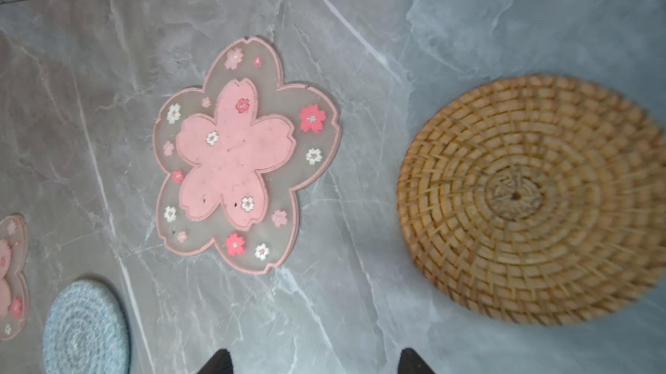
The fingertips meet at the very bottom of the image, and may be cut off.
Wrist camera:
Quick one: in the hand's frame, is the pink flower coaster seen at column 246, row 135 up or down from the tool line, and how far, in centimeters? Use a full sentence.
On the wrist cam picture, the pink flower coaster seen at column 246, row 135 is away from where the fingers aim, vertically, by 5.7 centimeters up.
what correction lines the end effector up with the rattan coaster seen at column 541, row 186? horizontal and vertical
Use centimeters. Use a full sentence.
To line the gripper up with the rattan coaster seen at column 541, row 186, it should move 10.3 centimeters to the right and 4.9 centimeters up.
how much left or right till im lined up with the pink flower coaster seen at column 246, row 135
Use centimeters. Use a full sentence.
Relative to the jaws, the side-to-side position of the pink flower coaster seen at column 246, row 135 is 4.5 centimeters to the left.
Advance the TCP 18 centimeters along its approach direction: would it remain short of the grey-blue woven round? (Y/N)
N
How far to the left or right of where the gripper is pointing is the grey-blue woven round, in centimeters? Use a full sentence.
I need to move sideways to line up with the grey-blue woven round, and the move is 18.6 centimeters to the left.
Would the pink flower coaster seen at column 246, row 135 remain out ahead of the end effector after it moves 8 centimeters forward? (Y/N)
Y
